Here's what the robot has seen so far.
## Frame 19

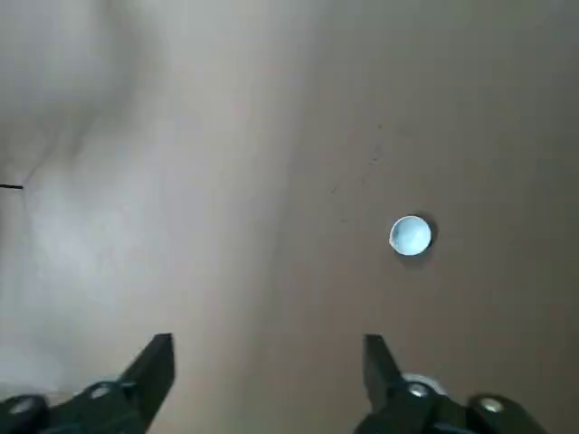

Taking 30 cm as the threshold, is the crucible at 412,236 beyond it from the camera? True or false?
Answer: True
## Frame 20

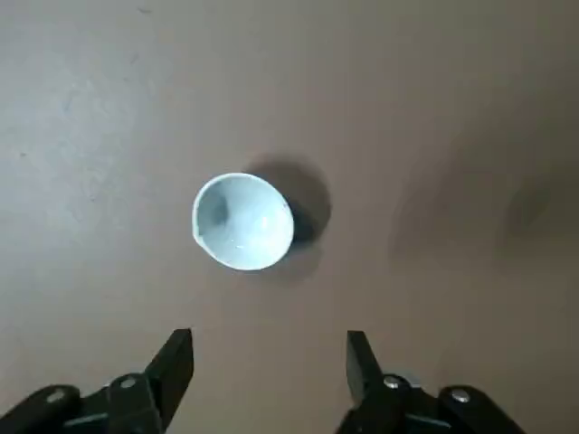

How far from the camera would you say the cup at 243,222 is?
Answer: 24 cm
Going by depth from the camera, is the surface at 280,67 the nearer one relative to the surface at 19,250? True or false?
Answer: True
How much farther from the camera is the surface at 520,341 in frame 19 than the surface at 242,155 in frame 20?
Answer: 38 cm
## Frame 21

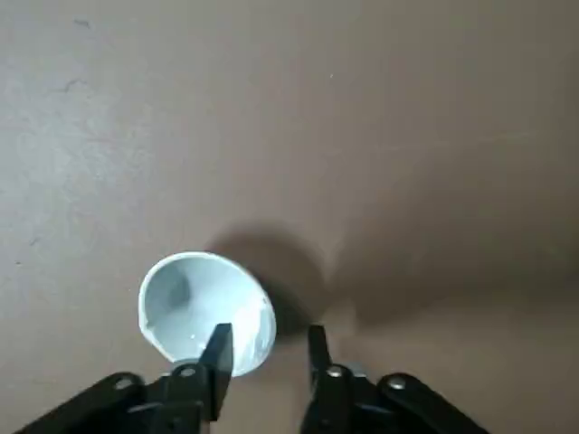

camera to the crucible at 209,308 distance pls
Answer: 18 cm
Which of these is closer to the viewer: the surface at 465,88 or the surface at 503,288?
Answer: The surface at 465,88
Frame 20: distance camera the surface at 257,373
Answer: 30 cm
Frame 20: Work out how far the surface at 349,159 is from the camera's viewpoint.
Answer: 22 cm
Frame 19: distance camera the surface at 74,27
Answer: 59 cm
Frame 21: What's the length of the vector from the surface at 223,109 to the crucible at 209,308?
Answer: 10 cm
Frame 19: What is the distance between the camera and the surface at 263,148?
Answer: 60 cm
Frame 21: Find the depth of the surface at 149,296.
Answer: 16 cm
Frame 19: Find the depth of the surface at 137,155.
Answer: 60 cm
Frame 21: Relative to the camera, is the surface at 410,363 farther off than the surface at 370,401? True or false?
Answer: True
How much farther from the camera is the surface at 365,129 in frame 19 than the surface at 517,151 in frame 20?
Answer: 39 cm
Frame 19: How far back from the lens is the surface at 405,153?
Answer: 59 cm
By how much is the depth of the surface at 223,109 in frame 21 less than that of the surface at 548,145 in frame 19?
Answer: 43 cm
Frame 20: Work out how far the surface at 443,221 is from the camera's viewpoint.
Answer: 22 cm
